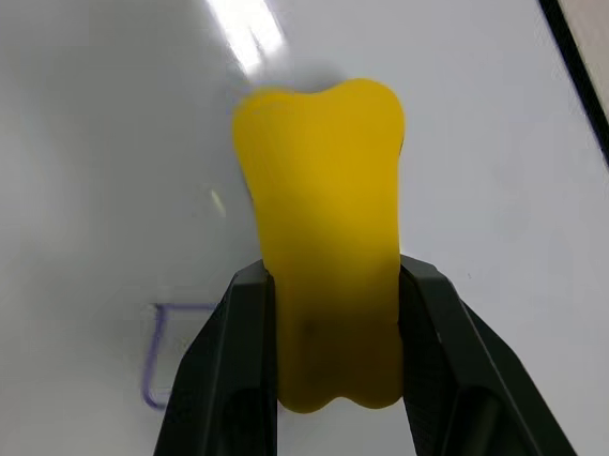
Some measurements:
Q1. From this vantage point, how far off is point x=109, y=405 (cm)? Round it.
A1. 11cm

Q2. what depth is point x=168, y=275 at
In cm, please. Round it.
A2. 11cm

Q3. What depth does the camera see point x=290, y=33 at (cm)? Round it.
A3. 10cm

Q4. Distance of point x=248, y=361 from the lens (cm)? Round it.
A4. 6cm

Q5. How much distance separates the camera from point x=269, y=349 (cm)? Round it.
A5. 7cm

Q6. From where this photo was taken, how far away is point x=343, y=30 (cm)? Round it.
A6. 10cm

